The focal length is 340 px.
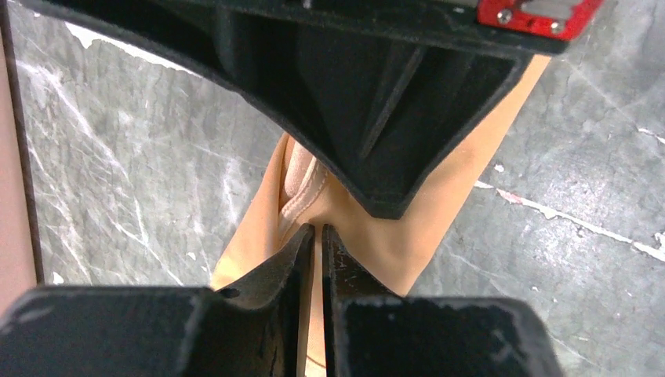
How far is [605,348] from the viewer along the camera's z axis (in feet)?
0.440

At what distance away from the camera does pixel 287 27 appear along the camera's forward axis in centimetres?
7.9

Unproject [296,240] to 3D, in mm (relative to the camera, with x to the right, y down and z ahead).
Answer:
(-12, 17, 119)

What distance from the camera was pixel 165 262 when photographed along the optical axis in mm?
207

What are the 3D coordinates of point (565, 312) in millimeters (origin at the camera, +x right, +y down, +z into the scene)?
(95, 49, 136)

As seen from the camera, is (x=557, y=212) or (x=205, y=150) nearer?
(x=557, y=212)

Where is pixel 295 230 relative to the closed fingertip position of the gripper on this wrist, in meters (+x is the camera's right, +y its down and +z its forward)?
(-0.011, 0.001, 0.006)

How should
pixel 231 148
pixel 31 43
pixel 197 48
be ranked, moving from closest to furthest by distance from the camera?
pixel 197 48
pixel 231 148
pixel 31 43

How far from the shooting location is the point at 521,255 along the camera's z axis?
136mm

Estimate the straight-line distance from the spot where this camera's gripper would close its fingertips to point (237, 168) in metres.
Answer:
0.056

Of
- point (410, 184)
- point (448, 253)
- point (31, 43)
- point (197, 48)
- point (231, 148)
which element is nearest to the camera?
point (197, 48)

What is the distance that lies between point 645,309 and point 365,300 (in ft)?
0.495

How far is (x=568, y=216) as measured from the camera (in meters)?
0.127

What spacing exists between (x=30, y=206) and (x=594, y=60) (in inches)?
13.06

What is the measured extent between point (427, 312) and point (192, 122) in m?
0.170

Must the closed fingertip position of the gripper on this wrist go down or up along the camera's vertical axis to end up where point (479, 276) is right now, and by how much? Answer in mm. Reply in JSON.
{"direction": "down", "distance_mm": 19}

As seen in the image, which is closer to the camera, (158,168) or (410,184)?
(410,184)

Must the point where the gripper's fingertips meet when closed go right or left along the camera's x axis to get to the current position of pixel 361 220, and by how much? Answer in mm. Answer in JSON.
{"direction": "right", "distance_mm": 19}

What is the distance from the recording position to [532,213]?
0.430 ft

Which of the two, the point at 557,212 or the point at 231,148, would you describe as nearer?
the point at 557,212

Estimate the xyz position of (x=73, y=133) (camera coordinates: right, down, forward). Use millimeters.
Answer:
(-159, -35, 207)

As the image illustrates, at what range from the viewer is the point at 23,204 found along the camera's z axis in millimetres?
230

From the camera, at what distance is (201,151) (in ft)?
0.582

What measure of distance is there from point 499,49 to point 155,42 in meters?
0.066

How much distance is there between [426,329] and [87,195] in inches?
9.78

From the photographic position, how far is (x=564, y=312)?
0.446ft

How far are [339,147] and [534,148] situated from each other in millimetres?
76
